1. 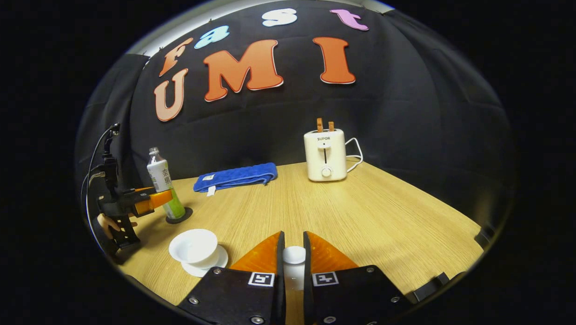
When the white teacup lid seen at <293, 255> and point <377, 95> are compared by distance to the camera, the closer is the white teacup lid seen at <293, 255>.
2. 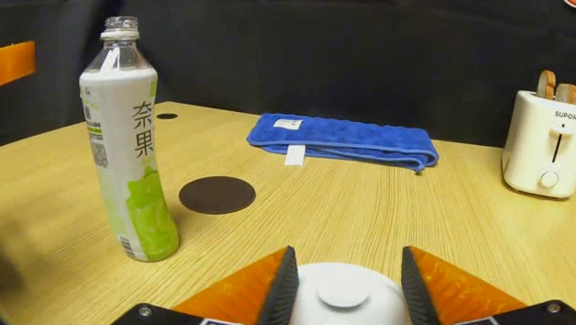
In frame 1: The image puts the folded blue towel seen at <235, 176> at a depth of 570 mm.
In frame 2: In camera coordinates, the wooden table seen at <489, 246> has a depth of 247 mm.
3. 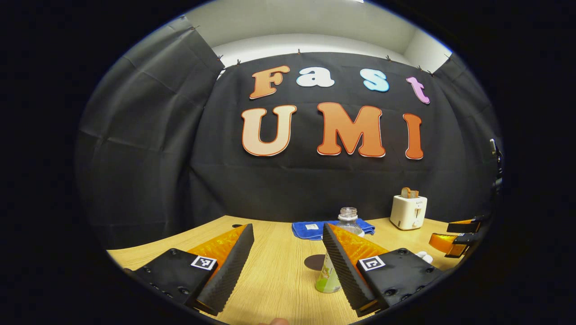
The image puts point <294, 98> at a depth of 723 mm.
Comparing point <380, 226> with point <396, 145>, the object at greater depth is point <396, 145>.
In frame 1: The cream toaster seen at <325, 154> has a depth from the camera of 427 mm.
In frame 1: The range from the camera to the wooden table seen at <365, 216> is 241 mm.
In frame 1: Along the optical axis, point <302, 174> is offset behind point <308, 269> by 480 mm.
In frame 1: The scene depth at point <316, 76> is 554 mm.
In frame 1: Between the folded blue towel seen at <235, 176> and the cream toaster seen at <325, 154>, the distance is 362 mm.
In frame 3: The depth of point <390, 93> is 621 mm.
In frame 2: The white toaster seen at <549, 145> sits 296 mm from the camera.
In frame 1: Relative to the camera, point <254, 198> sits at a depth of 406 mm.
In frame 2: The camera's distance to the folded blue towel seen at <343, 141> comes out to 524 mm.
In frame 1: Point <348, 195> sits 335 mm from the camera.
